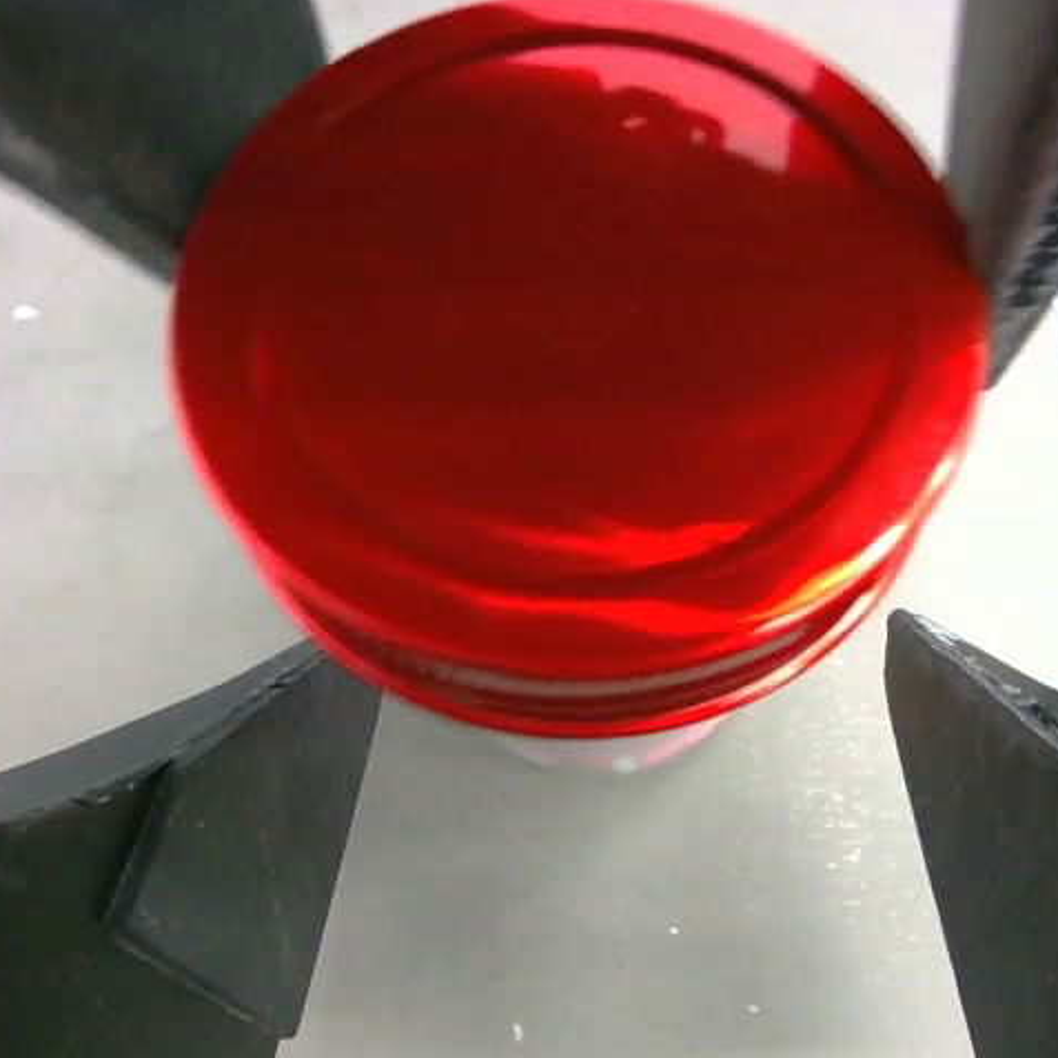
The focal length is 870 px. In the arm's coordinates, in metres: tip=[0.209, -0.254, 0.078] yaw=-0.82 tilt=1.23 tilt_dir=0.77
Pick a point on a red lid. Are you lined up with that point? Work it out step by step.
Red lid: pixel (580, 309)
Where the gripper would land, going straight down: (628, 638)
Offset right in the picture ≈ 0.003 m
Offset up in the picture ≈ 0.004 m
Picture right, in the arm's axes = (cos(yaw), sin(yaw)) = (cos(-0.82), sin(-0.82)) = (0.682, -0.731)
Picture up, in the arm's axes = (-sin(yaw), cos(yaw)) = (0.731, 0.682)
Move = offset right * picture right + offset up * picture up = 0.003 * (0.682, -0.731) + 0.004 * (0.731, 0.682) = (0.005, 0.001) m
Target = tip + move = (0.209, -0.254) + (0.005, 0.001) = (0.214, -0.253) m
Length of the move = sqrt(0.005^2 + 0.001^2) = 0.005 m
Lined up (within 0.02 m)? 0.005 < 0.02, so yes
